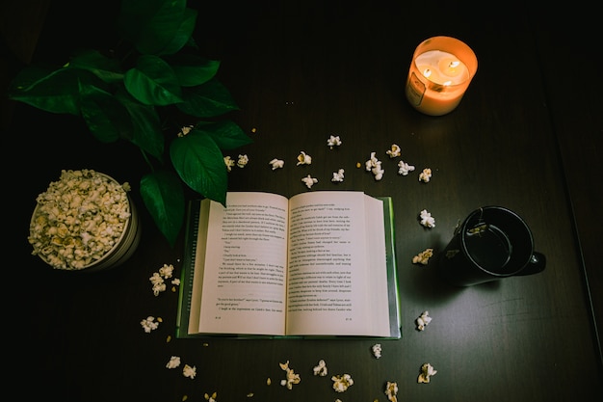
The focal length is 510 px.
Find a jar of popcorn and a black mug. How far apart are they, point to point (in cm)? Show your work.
Jar of popcorn: at (85, 223), depth ≈ 62.7 cm
Black mug: at (489, 249), depth ≈ 65.4 cm
Offset in the image plane ≈ 50.8 cm
Depth offset = 65.4 − 62.7 = 2.7 cm
Straight-line distance = √(offset in the image plane² + depth offset²) = √(50.8² + 2.7²) = 50.9 cm
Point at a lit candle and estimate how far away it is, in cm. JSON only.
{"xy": [439, 74], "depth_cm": 74.3}
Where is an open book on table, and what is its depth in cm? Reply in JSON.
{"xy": [290, 266], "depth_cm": 70.1}
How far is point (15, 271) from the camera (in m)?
0.704
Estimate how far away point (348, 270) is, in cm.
68.6
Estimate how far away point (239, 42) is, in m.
0.838
